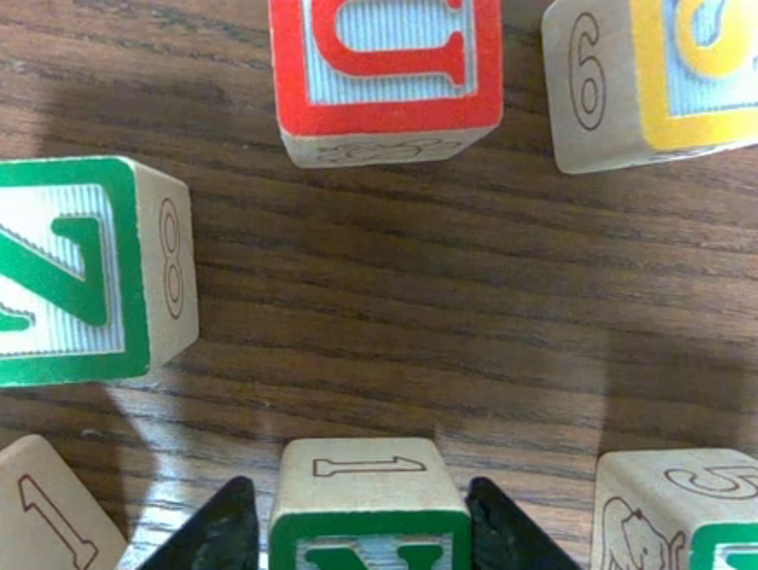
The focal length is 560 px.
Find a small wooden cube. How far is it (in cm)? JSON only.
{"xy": [371, 531], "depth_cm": 7.6}
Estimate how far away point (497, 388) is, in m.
0.110
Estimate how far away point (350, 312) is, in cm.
10.7
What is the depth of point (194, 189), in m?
0.103
